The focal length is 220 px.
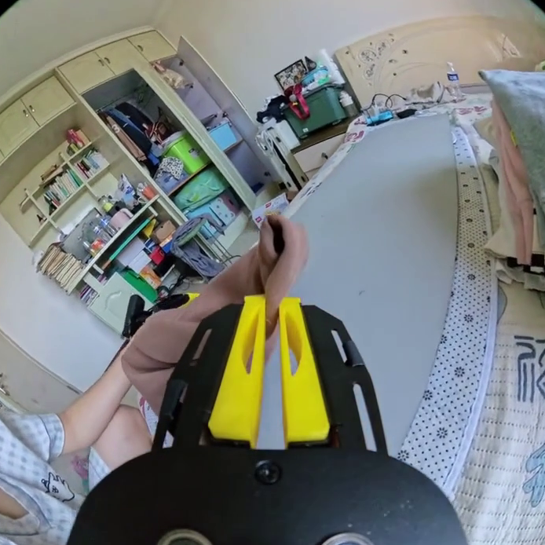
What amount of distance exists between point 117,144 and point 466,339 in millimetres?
2613

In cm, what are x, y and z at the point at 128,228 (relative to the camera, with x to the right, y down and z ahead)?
(-139.6, -46.9, 190.2)

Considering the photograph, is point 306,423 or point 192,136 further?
point 192,136

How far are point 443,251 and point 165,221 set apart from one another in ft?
7.820

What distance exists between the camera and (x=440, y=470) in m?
0.105

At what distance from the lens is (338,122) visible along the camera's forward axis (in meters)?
1.665

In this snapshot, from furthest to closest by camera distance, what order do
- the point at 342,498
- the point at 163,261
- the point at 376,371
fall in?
the point at 163,261
the point at 376,371
the point at 342,498

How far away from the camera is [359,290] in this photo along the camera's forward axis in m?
0.319

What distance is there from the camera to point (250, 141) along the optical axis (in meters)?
2.590

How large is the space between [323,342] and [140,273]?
247.7 cm

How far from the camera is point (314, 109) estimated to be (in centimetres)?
163.6

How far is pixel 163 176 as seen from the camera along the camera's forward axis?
2.056 m

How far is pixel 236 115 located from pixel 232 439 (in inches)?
121.28

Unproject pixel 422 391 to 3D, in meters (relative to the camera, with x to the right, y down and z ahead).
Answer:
(0.151, 0.113, 0.170)

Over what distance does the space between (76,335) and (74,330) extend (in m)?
0.065

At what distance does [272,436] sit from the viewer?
0.704 feet

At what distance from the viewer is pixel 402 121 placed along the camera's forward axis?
99.0cm

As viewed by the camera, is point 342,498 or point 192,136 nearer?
point 342,498

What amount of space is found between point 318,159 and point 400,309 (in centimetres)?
179.6

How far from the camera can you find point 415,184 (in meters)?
0.447

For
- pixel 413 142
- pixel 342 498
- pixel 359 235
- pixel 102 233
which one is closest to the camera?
pixel 342 498

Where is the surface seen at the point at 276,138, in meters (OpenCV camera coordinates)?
(0.038, -1.232, 1.865)

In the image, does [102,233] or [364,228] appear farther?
[102,233]
